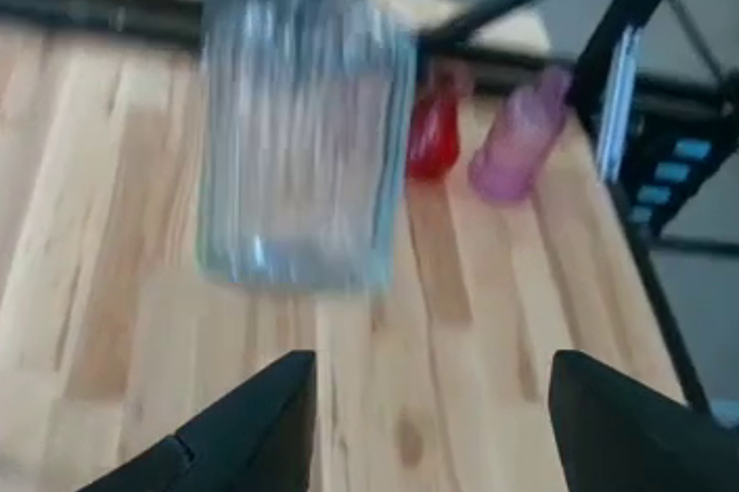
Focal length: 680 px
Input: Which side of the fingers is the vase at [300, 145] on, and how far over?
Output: left 3.2 cm
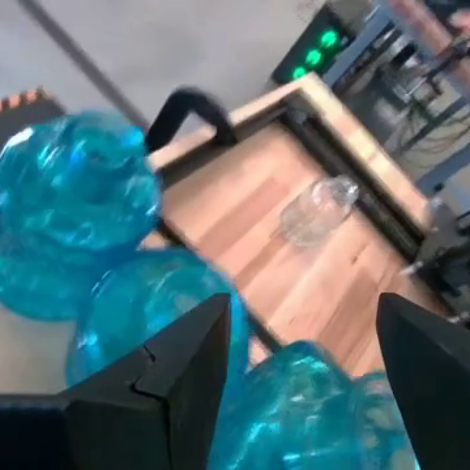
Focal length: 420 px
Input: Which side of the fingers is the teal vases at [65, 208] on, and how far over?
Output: left 8.6 cm
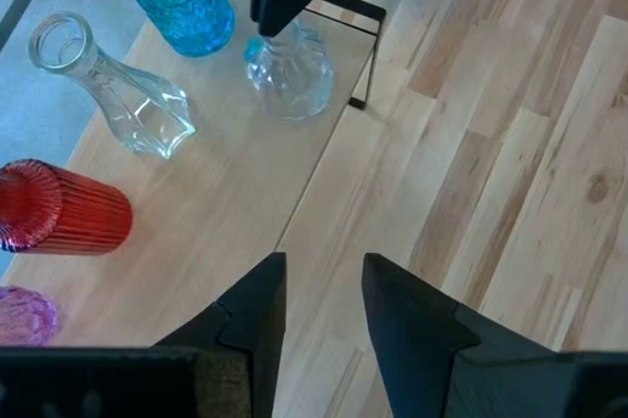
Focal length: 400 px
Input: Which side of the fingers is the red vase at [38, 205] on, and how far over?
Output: left 16.3 cm
